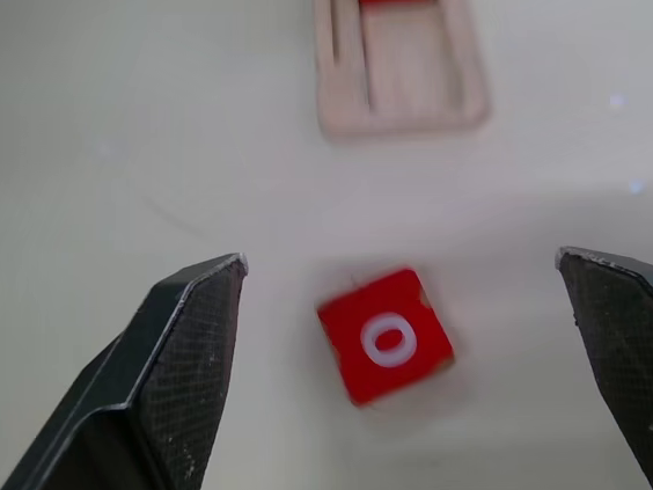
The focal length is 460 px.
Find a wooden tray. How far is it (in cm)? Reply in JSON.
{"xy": [401, 71], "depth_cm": 16.8}
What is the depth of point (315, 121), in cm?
16.4
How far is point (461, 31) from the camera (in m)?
0.173
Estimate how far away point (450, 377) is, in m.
0.120
